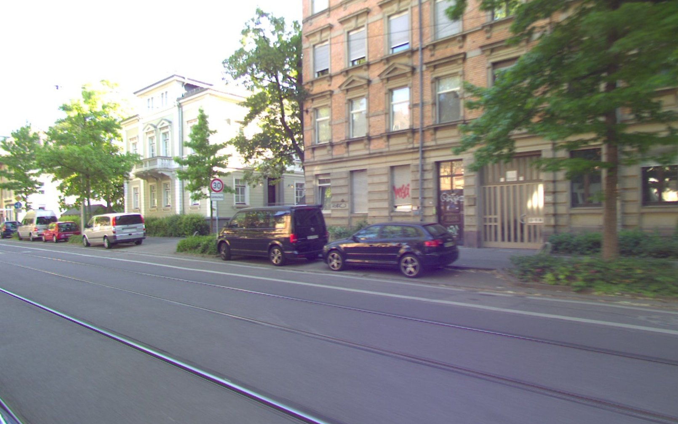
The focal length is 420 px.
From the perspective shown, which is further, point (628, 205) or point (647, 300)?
point (628, 205)

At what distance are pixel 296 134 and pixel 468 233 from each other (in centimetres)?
1312

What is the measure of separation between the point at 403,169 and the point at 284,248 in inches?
303

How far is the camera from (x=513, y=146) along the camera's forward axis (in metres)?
11.3

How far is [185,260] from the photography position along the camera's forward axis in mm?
17350

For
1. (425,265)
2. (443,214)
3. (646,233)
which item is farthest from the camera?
(443,214)

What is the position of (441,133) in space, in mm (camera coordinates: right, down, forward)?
(4273, -3161, 17506)

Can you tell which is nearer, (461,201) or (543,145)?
(543,145)

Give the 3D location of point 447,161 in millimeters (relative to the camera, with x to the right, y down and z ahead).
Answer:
(4578, -2066, 17685)

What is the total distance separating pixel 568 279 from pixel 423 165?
9.83 m

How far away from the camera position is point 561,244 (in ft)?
45.2

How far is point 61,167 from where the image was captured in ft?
86.4

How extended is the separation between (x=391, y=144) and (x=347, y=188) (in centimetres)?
319

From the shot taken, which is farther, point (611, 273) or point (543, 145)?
point (543, 145)

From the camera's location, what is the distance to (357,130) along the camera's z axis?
2083 cm

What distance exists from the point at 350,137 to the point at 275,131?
608cm

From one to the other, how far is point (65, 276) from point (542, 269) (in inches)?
487

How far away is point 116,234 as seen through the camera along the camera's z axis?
897 inches

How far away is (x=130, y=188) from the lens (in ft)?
121

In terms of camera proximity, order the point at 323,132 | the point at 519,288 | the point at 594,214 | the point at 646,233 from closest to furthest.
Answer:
the point at 519,288
the point at 646,233
the point at 594,214
the point at 323,132

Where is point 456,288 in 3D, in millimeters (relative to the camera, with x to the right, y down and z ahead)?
(2634, 1663, 9406)

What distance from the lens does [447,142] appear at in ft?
57.1

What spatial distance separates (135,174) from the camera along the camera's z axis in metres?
33.4
